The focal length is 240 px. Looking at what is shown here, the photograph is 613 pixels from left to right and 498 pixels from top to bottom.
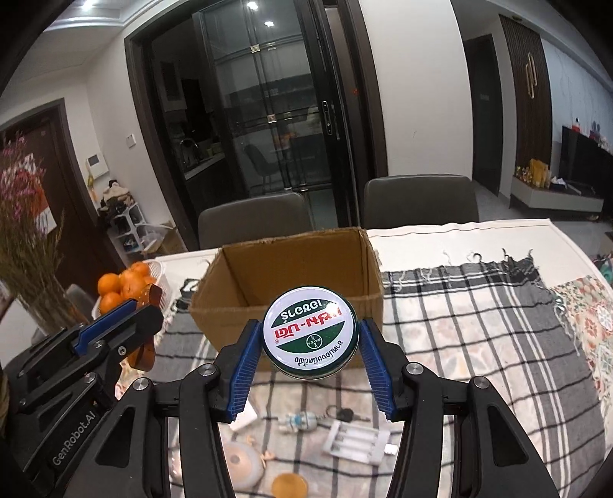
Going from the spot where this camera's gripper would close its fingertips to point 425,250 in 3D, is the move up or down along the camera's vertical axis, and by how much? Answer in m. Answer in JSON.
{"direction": "up", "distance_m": 0.068}

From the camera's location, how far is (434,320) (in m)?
0.357

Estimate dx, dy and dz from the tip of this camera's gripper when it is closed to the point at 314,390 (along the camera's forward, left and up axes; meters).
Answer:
(0.176, -0.006, -0.146)

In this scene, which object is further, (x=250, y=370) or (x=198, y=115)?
(x=198, y=115)

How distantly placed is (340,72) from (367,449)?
158.2 cm

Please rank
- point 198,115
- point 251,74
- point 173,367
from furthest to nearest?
point 198,115, point 251,74, point 173,367

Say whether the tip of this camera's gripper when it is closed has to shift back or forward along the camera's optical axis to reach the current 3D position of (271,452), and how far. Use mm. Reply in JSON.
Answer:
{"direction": "forward", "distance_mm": 102}

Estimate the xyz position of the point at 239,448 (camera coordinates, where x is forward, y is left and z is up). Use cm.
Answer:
(22.1, 8.9, -23.3)

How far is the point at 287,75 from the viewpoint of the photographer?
42.42 inches

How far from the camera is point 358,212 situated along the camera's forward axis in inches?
64.07

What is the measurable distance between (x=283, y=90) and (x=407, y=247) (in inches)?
48.74

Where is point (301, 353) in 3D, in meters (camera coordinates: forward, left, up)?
(0.102, 0.004, -0.041)

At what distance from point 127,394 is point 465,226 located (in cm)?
72.4

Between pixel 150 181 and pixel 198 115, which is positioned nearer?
pixel 150 181

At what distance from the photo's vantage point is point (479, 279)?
1.314ft

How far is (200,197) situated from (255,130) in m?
0.901

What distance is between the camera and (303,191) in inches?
61.97

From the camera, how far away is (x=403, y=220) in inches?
25.23

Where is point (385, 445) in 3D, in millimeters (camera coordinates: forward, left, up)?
(209, -90, -216)

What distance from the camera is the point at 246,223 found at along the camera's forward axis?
27.20 inches

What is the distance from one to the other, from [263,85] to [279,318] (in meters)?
1.524

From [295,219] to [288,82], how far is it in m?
1.064

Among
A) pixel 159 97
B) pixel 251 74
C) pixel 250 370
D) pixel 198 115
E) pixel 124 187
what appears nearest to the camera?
pixel 250 370

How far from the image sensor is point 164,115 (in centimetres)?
129.7

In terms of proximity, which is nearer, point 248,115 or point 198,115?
point 248,115

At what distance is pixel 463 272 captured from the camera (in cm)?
42.5

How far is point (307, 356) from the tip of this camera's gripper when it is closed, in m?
0.029
